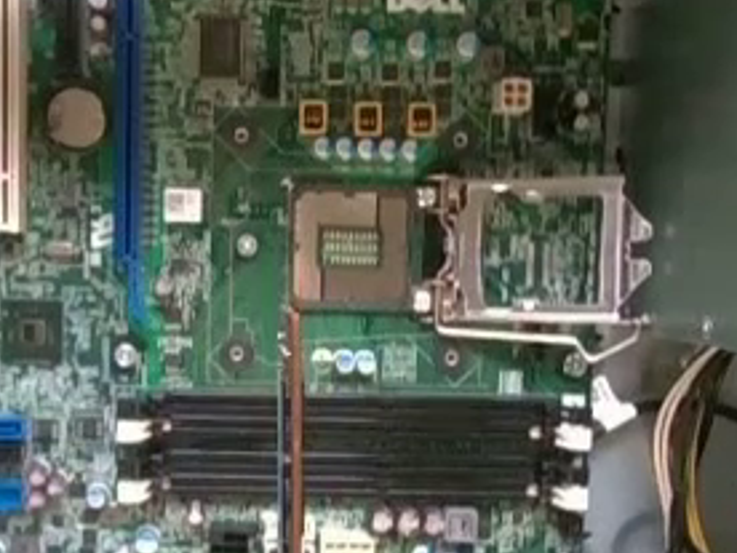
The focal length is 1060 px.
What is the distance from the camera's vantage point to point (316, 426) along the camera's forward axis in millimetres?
366

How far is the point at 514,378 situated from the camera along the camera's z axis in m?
0.38

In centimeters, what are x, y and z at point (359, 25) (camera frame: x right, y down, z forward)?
(-0.4, -8.5, 37.0)

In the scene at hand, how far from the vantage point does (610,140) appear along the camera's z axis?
1.273 feet

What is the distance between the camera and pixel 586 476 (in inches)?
14.42

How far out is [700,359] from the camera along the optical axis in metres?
0.38

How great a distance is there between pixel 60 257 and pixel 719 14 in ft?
0.71

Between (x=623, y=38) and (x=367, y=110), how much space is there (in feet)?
0.31

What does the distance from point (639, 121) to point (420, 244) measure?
0.275 ft

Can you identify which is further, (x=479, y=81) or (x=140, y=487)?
(x=479, y=81)

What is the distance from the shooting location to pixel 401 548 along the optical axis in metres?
0.38

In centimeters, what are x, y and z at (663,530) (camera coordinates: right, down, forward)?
(10.7, 9.4, 39.8)

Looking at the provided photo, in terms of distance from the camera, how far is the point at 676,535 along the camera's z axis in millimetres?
386

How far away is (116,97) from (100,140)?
0.65 inches

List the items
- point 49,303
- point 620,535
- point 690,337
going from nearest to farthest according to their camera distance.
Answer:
1. point 690,337
2. point 49,303
3. point 620,535

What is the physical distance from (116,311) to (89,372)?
24mm

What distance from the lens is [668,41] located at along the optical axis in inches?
14.06

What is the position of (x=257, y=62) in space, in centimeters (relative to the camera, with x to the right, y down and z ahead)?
(-3.8, -7.2, 36.4)

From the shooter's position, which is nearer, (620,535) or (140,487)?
(140,487)

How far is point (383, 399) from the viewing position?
369 millimetres

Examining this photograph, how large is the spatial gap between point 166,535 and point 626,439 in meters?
0.17

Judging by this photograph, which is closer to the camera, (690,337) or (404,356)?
(690,337)

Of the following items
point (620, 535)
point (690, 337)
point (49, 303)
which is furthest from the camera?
point (620, 535)
